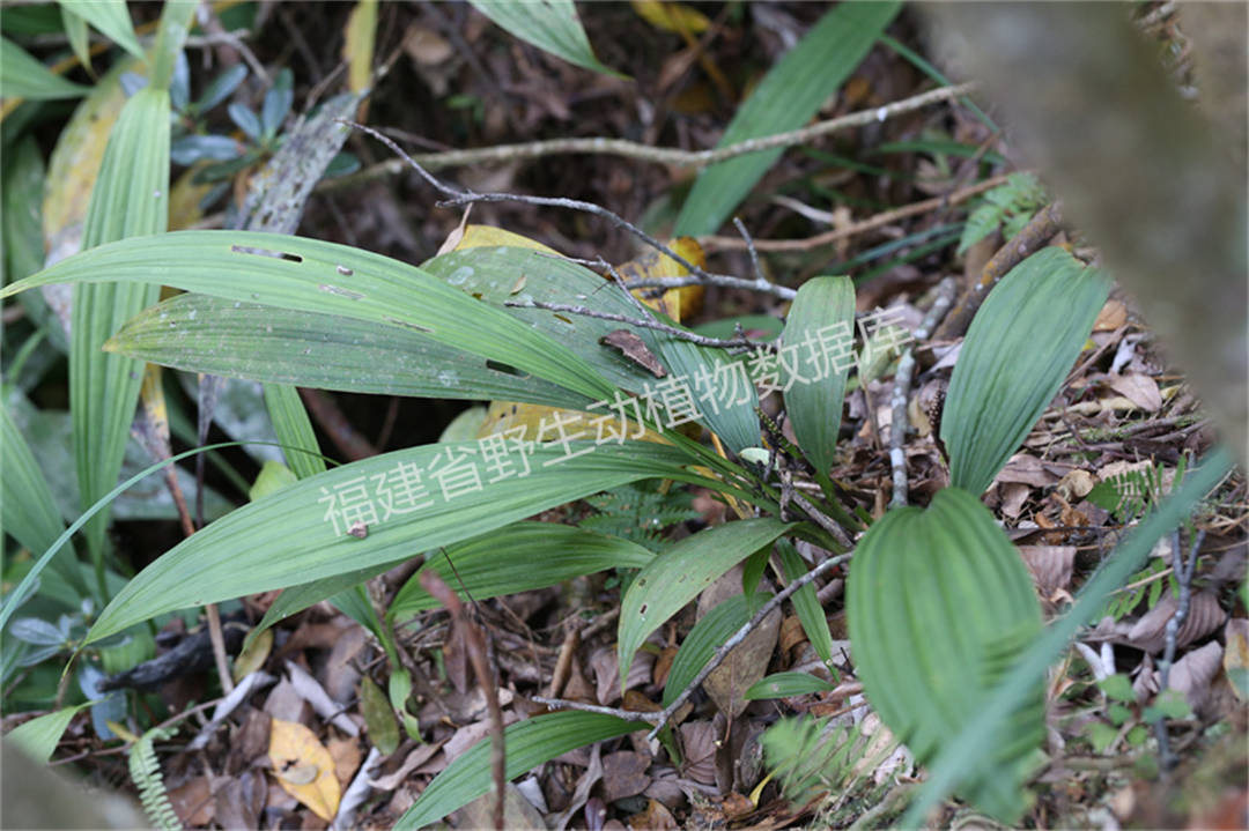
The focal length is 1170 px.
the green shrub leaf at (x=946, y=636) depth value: 51.8 cm
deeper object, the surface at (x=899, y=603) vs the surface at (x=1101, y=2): The surface at (x=899, y=603)
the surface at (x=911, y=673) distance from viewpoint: 51.0 cm
